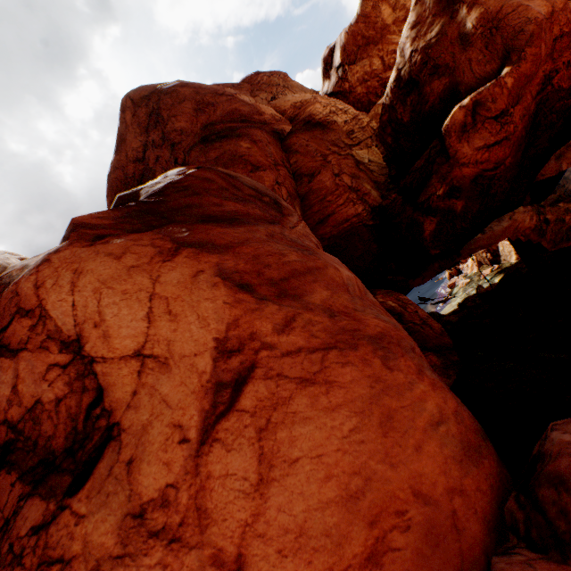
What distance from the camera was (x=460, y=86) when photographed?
14781mm

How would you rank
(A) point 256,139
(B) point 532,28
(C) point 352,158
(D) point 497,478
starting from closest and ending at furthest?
1. (D) point 497,478
2. (B) point 532,28
3. (A) point 256,139
4. (C) point 352,158

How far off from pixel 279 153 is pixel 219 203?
11690 mm

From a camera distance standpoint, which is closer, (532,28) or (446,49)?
(532,28)

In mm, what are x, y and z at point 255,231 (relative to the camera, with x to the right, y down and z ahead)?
(-1070, -1932, 10219)

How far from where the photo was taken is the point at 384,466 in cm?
609

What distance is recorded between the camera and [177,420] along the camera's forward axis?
6230mm

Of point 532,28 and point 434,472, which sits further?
point 532,28

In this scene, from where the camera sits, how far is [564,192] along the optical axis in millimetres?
35125

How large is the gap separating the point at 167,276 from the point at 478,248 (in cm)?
1916

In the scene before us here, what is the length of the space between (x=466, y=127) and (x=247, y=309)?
14426 mm

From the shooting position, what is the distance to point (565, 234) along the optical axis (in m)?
16.2

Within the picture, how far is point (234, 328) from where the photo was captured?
282 inches

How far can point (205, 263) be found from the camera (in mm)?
8125

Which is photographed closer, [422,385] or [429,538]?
[429,538]

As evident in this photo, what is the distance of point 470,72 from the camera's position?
14.2m

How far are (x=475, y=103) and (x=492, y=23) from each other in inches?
133

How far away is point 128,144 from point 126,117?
2.33 meters

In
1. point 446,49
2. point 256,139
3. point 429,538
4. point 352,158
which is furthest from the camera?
point 352,158

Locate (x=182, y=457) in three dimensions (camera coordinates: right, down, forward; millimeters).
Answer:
(-2080, 3466, 5762)

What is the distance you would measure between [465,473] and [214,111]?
25.2 metres

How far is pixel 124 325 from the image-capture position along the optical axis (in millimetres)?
7234

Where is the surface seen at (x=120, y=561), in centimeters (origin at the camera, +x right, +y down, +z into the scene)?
(-283, 475, 491)
